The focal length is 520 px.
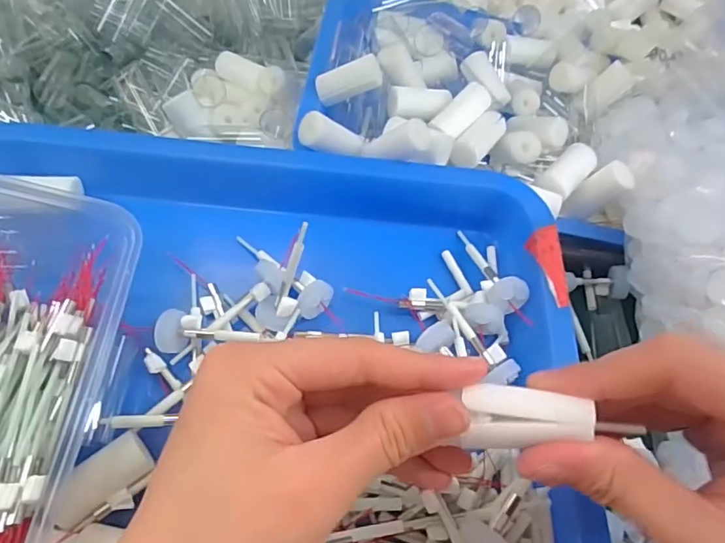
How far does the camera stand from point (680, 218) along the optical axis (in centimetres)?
27.8

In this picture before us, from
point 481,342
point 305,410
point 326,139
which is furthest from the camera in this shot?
point 326,139

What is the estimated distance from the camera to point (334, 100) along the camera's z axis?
339 mm

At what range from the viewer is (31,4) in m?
0.429

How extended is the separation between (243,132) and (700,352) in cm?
28.5

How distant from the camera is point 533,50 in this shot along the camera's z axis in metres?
0.398

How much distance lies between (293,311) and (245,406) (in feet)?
0.378

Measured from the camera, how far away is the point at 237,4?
439 mm

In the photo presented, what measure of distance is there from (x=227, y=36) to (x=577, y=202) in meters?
0.311

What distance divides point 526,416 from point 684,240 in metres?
0.171

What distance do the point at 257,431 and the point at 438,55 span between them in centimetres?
31.1

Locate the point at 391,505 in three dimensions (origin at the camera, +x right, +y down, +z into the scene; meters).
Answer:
(0.013, 0.102, 0.227)

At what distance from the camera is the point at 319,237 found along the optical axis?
1.064 feet

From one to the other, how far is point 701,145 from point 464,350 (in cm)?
22.7

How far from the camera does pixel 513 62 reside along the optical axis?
15.43 inches

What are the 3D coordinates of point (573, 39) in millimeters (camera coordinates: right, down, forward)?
(161, -178, 400)

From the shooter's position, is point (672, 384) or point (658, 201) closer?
point (672, 384)

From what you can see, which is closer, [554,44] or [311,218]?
[311,218]

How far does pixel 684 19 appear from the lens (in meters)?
0.530

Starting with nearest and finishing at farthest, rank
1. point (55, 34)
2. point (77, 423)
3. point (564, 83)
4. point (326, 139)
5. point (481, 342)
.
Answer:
point (77, 423), point (481, 342), point (326, 139), point (564, 83), point (55, 34)

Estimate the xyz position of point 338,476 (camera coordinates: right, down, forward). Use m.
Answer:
(-0.007, 0.059, 0.149)

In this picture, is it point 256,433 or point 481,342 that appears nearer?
point 256,433

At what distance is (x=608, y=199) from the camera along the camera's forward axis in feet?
1.009
